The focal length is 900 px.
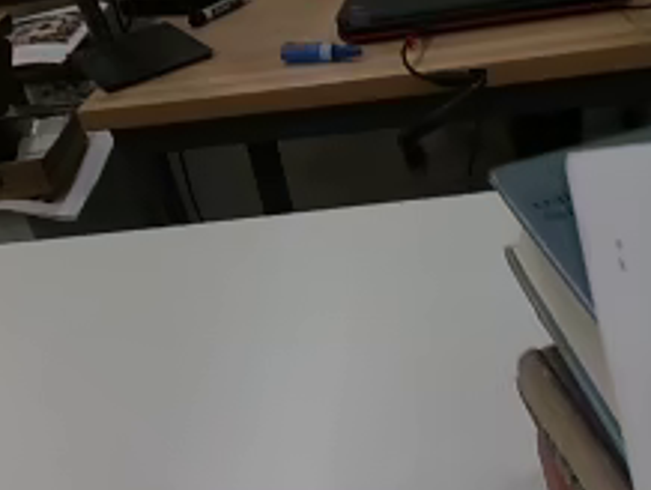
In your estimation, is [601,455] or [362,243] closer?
[601,455]

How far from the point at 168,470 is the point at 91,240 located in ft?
0.81

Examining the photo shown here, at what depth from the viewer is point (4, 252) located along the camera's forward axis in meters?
0.66

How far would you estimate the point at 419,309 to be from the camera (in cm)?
51.1

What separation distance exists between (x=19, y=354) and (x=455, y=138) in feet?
6.73

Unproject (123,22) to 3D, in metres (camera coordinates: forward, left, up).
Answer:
(1.441, 0.318, 0.351)

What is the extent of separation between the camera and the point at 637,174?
0.892ft

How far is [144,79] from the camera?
48.34 inches

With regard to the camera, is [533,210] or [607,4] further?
[607,4]

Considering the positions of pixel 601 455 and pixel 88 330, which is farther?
pixel 88 330

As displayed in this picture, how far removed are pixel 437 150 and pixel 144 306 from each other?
6.437 ft

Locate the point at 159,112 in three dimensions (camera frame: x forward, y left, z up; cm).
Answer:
(116.6, 21.3, 17.1)

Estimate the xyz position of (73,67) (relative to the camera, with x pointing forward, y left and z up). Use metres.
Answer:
(1.690, 0.467, 0.330)

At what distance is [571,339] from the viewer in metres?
0.28

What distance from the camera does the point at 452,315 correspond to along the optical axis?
502mm

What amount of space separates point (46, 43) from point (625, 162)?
5.206 ft

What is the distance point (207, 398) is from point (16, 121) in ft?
4.04

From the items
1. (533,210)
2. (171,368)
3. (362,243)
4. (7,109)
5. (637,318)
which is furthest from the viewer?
(7,109)

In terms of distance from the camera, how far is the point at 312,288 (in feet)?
1.80

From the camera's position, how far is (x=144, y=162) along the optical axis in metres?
1.24

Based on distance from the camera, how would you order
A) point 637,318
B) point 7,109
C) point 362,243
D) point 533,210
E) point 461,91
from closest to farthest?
1. point 637,318
2. point 533,210
3. point 362,243
4. point 461,91
5. point 7,109

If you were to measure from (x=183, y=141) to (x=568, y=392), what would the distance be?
950 mm

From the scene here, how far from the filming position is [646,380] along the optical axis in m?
0.23
